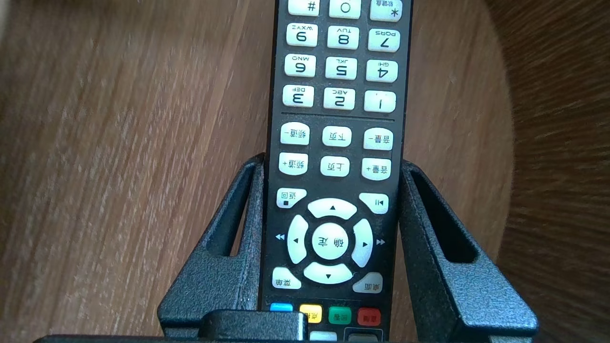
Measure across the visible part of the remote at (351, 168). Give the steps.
True size ≈ 4.1 cm
Edge pixels: (265, 163), (399, 172)
Apparent size = √((399 - 265)² + (172 - 163)²) = 134 px
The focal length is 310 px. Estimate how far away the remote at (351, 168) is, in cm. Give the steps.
Depth = focal length · true size / apparent size = 310 · 4.1 / 134 = 9.5 cm
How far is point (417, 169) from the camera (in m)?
0.098
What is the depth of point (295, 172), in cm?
9.4
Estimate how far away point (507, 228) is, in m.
0.147
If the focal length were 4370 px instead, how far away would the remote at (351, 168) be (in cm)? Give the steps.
Depth = focal length · true size / apparent size = 4370 · 4.1 / 134 = 133.7 cm
